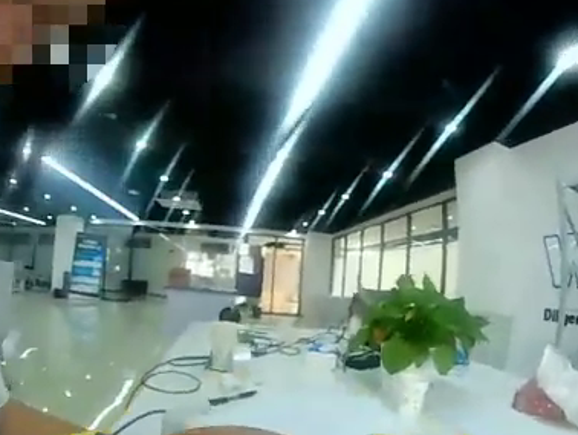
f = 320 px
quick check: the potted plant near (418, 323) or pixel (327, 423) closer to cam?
That's pixel (327, 423).
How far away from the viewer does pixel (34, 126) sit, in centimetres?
The depth is 309.3 centimetres.
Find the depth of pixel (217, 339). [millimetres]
Roughly 829 millimetres.
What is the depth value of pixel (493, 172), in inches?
116.6 inches or so.
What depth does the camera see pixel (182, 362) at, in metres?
Looks like 0.806 metres.
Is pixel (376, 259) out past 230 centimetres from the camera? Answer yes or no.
Yes.
